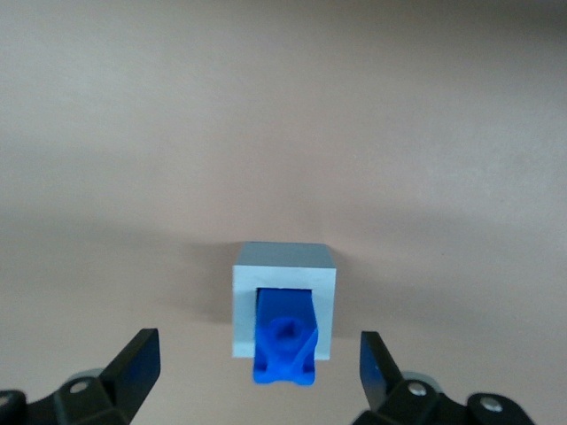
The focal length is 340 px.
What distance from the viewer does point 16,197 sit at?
364 millimetres

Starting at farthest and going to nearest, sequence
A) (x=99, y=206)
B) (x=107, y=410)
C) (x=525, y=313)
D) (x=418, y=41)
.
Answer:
(x=525, y=313) > (x=99, y=206) > (x=418, y=41) > (x=107, y=410)

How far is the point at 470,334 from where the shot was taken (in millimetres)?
403

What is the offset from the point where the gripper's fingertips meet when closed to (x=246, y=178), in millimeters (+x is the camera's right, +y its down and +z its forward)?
(-34, -90, 211)

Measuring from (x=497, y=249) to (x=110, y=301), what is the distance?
1.461 ft

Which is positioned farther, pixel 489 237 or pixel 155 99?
pixel 489 237

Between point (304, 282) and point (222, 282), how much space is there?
0.120 m

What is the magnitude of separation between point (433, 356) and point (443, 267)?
111 millimetres

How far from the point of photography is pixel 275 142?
360mm

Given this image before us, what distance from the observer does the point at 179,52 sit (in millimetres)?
342

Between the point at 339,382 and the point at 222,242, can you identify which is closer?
the point at 222,242

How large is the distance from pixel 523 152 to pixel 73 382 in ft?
1.419

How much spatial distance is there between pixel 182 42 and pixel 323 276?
0.270m

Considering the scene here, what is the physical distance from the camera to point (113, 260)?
37.9 centimetres

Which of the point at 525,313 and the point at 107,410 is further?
the point at 525,313

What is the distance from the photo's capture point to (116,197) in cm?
36.7

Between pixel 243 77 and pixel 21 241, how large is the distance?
30.1cm

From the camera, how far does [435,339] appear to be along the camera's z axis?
0.403m

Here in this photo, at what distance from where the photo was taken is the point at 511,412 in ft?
0.287

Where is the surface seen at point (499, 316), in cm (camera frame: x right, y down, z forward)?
(25.0, 12.2, 40.0)

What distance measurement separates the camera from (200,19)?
1.107 ft

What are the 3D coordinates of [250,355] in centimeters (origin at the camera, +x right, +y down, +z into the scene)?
(-3.5, 13.4, 32.1)

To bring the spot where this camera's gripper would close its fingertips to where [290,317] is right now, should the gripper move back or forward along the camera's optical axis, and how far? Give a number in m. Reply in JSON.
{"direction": "forward", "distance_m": 0.108}

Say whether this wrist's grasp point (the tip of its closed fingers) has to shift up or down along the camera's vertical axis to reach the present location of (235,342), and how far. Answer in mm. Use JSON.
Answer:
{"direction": "down", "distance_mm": 68}

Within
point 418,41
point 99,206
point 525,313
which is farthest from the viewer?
point 525,313

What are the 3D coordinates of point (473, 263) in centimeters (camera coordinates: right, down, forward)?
(21.3, 5.8, 38.8)

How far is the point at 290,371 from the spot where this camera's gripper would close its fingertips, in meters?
0.110
